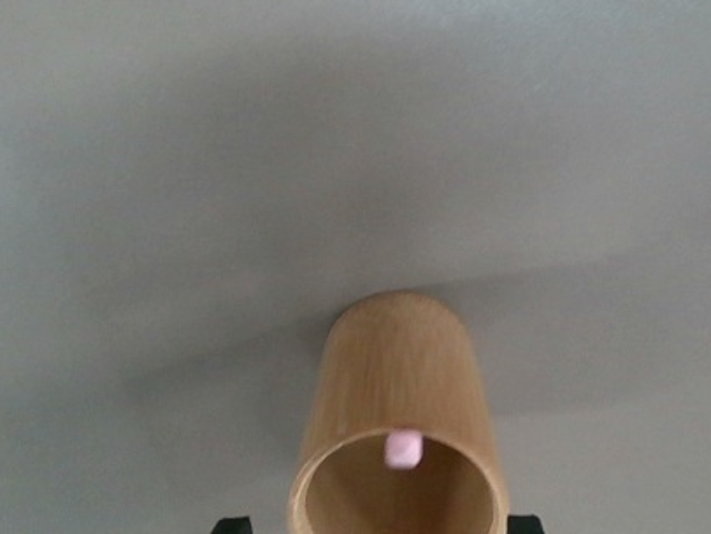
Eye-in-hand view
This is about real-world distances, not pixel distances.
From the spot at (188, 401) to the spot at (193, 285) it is 6.9 centimeters.
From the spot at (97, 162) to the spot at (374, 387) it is 17.9 centimeters.
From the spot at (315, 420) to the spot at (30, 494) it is 22.8 centimeters.
